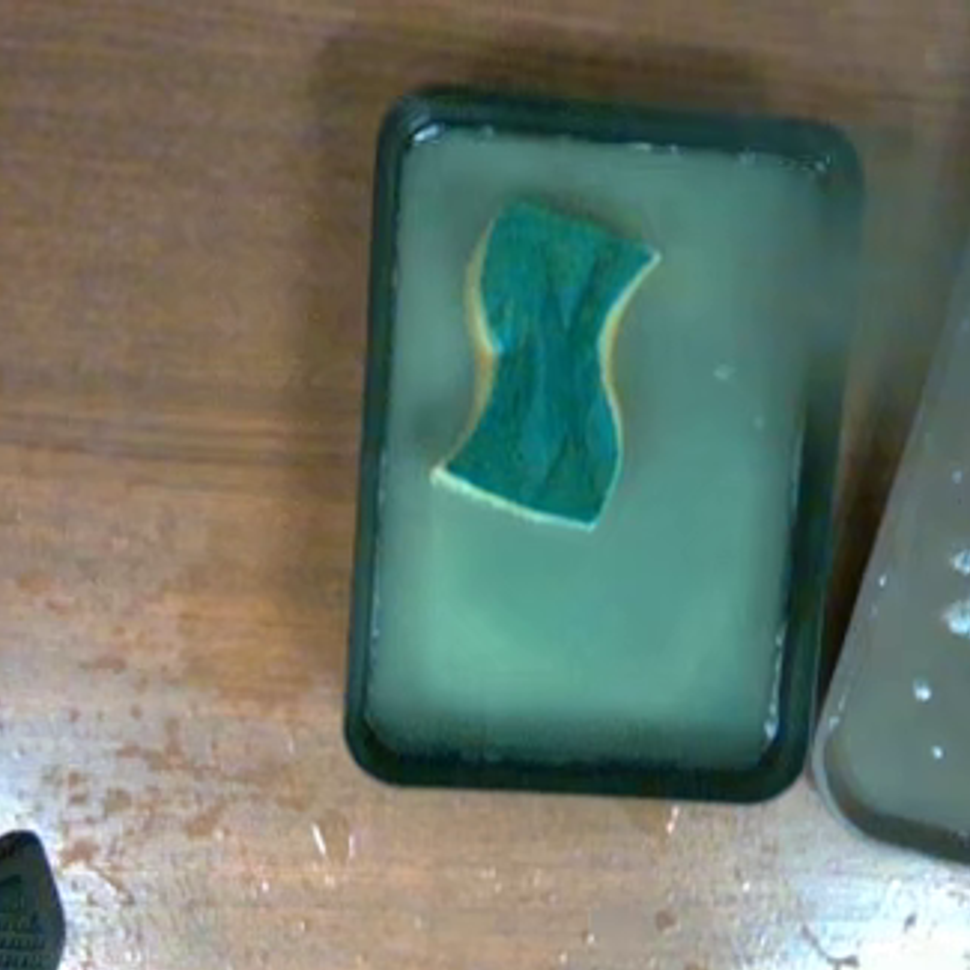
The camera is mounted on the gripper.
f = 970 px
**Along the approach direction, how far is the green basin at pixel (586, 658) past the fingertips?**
284 millimetres in the pointing direction.

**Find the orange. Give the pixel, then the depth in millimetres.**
There isn't an orange in this view.

